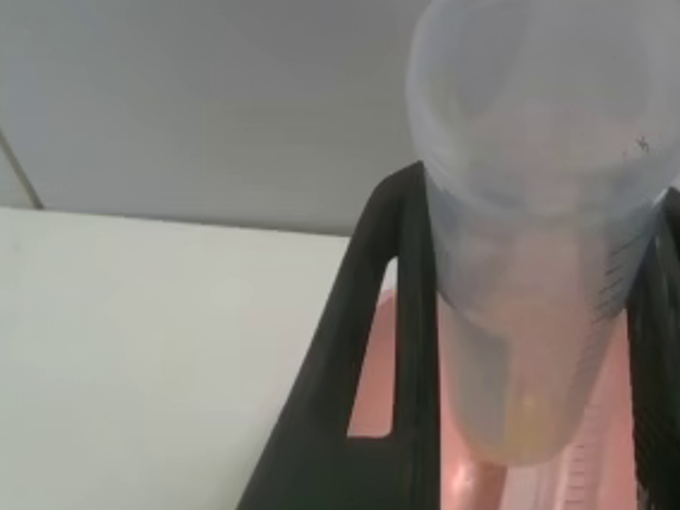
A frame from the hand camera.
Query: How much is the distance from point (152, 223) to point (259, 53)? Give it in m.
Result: roughly 0.111m
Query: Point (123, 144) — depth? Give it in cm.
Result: roughly 31.8cm
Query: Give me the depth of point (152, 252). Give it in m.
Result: roughly 0.343m
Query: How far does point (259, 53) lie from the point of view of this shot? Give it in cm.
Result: roughly 27.0cm
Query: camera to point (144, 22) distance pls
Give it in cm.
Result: roughly 26.7cm
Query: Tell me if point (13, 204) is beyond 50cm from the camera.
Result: no
